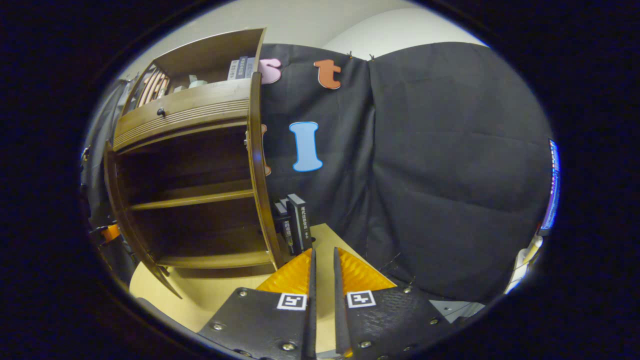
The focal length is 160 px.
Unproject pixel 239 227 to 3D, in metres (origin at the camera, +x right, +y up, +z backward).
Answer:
(-0.379, -0.228, -0.650)

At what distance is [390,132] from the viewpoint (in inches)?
30.62

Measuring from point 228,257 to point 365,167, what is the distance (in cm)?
84.4

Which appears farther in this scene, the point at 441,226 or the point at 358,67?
the point at 358,67

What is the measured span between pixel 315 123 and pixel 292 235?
631mm

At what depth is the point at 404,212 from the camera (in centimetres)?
73.7

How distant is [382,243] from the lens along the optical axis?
3.001 feet

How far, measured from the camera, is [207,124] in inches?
11.76

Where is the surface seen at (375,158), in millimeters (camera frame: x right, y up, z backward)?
(319, 172, -889)

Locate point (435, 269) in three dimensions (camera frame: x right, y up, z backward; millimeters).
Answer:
(598, -503, -557)

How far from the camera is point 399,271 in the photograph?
79.7 centimetres

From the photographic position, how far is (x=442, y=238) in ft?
1.793

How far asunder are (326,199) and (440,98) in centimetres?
84.2

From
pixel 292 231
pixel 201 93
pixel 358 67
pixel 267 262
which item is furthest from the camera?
pixel 358 67

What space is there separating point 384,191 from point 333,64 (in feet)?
3.187

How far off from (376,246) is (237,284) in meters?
0.876

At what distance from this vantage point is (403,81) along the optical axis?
62.7 centimetres

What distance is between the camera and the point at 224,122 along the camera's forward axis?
313 mm

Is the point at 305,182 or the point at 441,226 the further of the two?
the point at 305,182

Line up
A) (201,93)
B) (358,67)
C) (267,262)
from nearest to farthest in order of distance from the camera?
(201,93)
(267,262)
(358,67)

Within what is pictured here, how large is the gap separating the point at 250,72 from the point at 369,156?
793 mm

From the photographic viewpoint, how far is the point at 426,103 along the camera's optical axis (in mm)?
552

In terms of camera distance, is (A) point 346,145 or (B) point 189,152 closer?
(B) point 189,152
